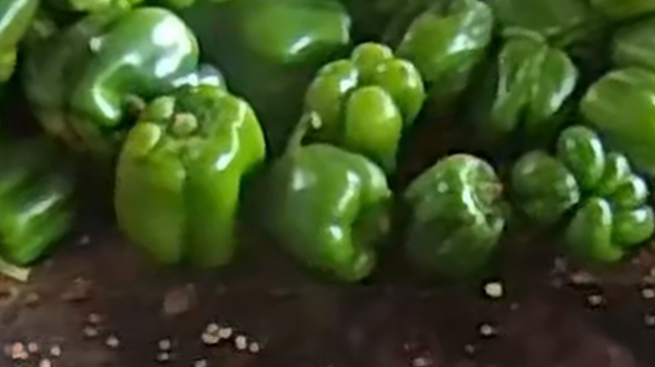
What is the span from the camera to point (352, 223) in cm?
68.6

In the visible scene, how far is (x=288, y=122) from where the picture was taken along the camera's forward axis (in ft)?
2.46

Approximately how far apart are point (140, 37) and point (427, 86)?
0.562 feet

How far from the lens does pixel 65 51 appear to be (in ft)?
2.32

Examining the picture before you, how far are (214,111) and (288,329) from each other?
0.13 meters

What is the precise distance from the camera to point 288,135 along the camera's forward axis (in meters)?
0.74

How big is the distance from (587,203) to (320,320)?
0.16m

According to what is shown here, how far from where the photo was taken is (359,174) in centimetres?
68.8

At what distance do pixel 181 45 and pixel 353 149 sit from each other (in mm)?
118

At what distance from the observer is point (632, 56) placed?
29.62 inches

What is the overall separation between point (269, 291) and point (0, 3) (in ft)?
0.71

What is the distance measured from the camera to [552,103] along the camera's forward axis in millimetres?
746

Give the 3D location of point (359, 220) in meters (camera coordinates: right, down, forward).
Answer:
(0.018, 0.021, 0.707)

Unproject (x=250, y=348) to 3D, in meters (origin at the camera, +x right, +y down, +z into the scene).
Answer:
(-0.041, 0.088, 0.670)

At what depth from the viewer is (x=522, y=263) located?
0.70 m

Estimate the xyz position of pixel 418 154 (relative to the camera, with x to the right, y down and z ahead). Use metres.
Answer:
(0.057, -0.018, 0.797)

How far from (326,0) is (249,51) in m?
0.06

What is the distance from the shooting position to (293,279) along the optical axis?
705 millimetres
